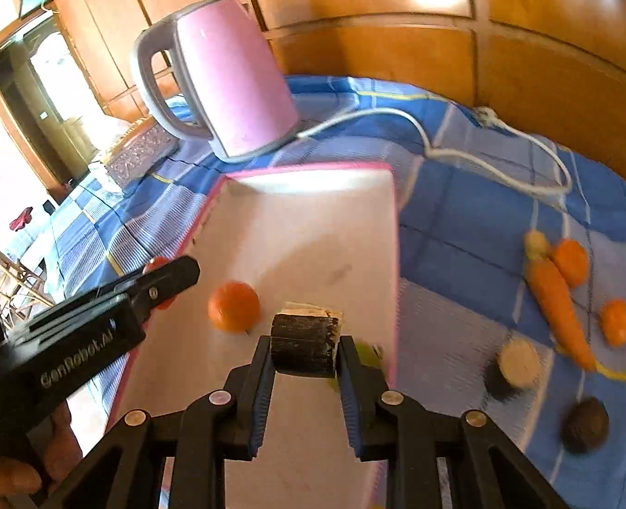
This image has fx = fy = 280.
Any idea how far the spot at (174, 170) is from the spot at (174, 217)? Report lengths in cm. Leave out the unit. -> 16.8
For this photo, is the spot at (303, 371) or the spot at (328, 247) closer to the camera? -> spot at (303, 371)
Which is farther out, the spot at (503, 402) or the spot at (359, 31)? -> spot at (359, 31)
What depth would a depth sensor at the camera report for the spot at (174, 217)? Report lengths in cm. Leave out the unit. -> 33.7
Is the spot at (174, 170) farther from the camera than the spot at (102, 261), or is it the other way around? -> spot at (174, 170)
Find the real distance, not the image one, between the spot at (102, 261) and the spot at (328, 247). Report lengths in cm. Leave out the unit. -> 34.2
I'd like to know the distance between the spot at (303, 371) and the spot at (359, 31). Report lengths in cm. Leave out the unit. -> 47.4
